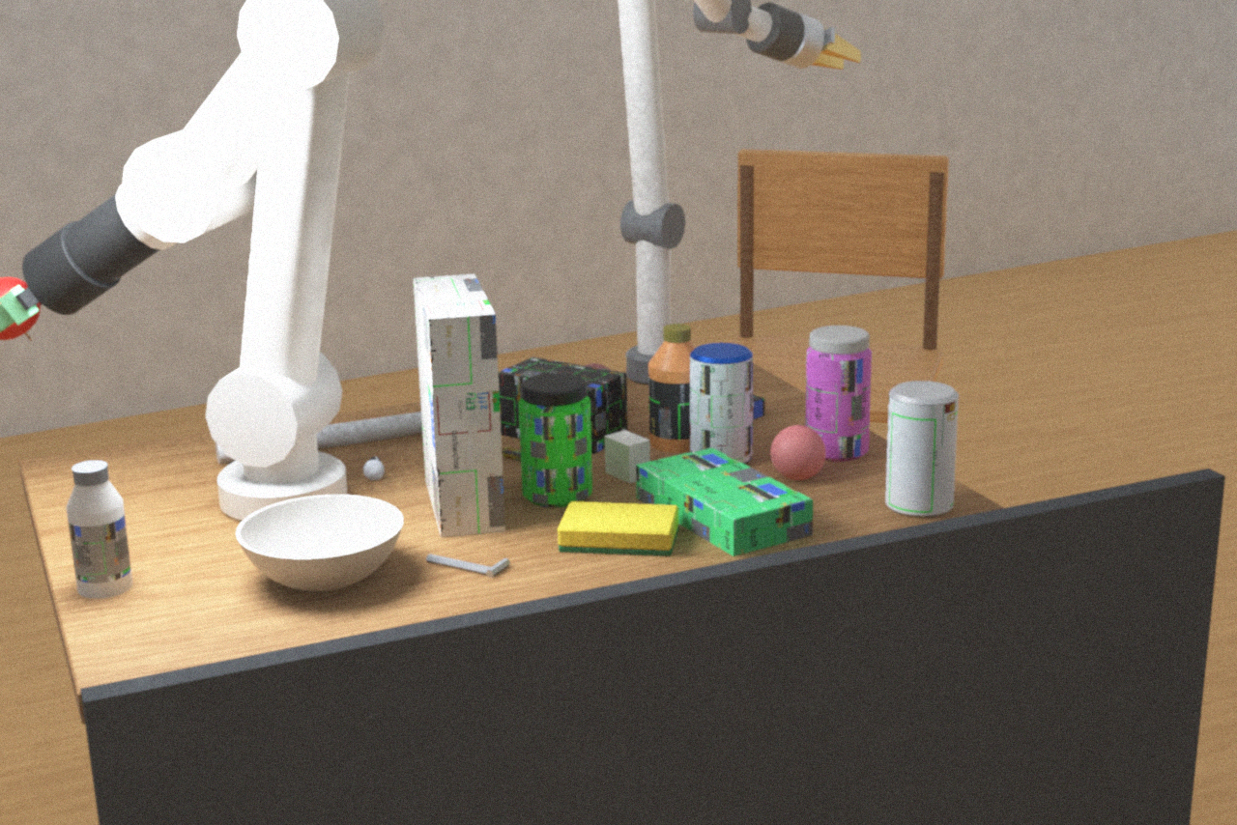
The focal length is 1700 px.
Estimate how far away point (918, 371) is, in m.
3.295
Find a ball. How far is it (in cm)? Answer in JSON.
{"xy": [798, 452], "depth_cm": 172.2}
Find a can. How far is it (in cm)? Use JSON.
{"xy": [722, 400], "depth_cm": 176.0}
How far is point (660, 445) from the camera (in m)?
1.844
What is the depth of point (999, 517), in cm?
131.8
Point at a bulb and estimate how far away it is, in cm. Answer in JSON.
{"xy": [374, 469], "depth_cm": 176.7}
